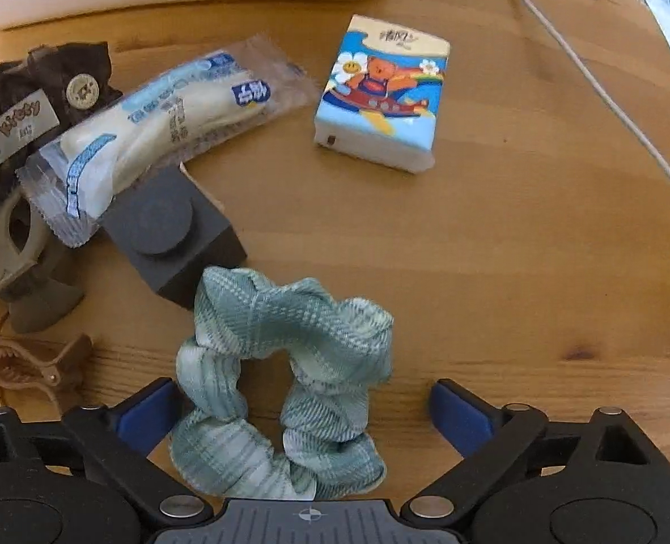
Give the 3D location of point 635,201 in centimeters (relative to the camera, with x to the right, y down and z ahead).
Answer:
(16.3, -4.0, 18.4)

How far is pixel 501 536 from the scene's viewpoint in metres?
0.048

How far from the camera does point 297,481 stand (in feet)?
0.394

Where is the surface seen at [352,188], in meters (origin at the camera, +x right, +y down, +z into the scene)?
(0.007, -0.035, 0.175)

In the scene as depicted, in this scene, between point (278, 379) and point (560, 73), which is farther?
point (560, 73)

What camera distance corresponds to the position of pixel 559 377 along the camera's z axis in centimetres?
16.1

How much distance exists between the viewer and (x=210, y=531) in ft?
0.163

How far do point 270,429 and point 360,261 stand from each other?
74 millimetres

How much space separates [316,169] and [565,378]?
142 mm

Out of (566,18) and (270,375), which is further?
(566,18)

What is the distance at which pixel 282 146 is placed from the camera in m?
0.177

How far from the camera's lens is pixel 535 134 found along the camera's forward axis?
0.623ft

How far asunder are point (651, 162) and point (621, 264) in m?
0.072

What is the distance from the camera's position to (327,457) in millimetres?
119

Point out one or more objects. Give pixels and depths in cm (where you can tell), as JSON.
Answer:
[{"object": "wrapped snack", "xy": [165, 115]}, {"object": "green scrunchie", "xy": [284, 370]}, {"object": "grey block", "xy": [168, 231]}, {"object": "bear-print tissue pack", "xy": [384, 92], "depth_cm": 16.2}]

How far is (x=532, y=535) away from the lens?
4.7 cm

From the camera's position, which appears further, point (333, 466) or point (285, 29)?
point (285, 29)

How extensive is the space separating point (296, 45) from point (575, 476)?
0.205m
